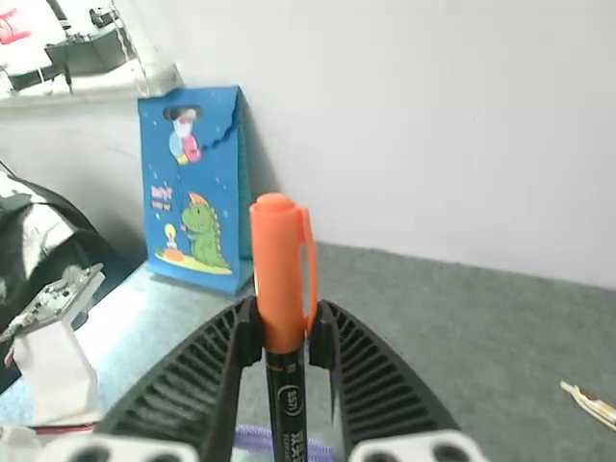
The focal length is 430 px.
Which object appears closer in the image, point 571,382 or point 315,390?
point 571,382

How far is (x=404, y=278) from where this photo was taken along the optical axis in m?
0.533

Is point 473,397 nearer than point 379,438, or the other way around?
point 379,438

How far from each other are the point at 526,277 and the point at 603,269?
2.85 inches

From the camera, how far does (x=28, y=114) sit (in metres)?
0.856

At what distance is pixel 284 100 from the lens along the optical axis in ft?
1.721

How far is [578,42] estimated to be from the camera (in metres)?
0.344

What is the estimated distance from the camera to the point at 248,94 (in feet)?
1.791

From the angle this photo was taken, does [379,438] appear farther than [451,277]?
No

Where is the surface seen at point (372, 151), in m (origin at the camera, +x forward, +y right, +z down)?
(0.507, 0.065, -0.094)

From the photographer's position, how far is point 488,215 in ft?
1.585

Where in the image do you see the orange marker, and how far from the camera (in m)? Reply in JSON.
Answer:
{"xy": [281, 261], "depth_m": 0.110}

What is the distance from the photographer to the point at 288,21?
459 millimetres

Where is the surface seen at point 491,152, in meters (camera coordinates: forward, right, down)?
(0.437, 0.175, -0.080)

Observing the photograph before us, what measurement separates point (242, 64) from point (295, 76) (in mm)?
75

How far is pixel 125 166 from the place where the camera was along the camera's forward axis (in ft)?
2.619

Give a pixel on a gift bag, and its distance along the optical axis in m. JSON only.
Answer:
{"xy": [197, 188], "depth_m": 0.600}

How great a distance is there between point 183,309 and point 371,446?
0.567 metres

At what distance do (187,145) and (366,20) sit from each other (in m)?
0.298

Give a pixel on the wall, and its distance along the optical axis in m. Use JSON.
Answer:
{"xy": [433, 115], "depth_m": 0.443}
